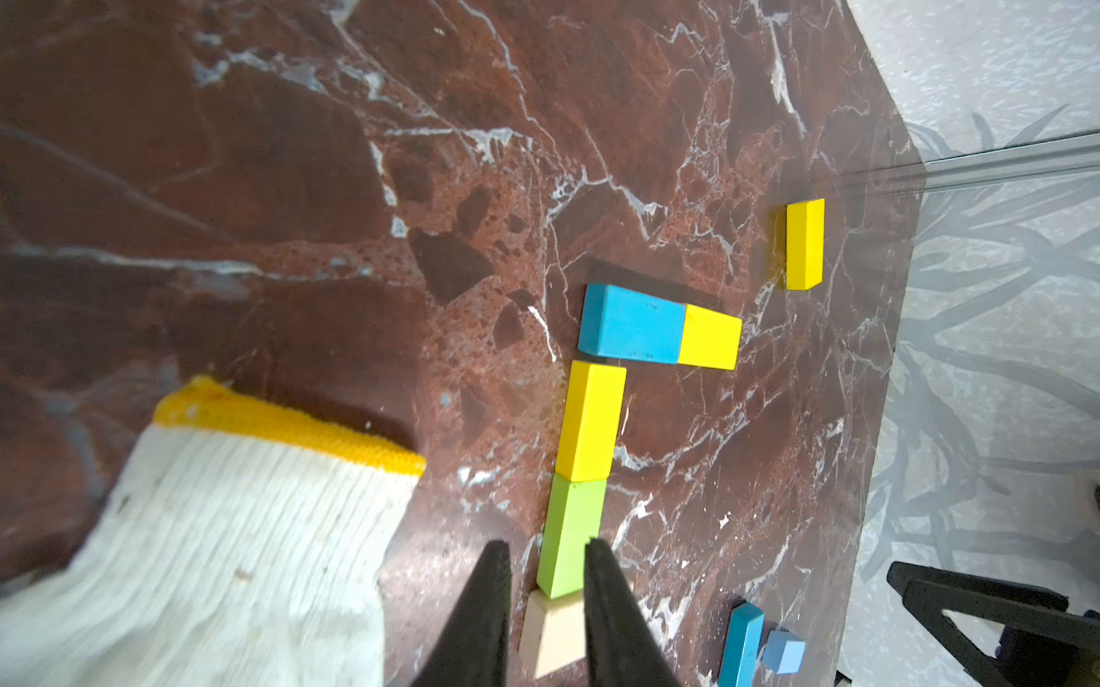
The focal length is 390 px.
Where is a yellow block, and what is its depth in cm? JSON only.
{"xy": [593, 399], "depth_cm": 17.3}
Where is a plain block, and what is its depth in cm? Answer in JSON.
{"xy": [574, 511], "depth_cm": 17.3}
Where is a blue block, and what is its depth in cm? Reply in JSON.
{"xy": [632, 325], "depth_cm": 17.9}
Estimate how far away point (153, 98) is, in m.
0.091
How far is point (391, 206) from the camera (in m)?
0.125
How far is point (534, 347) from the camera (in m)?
0.166
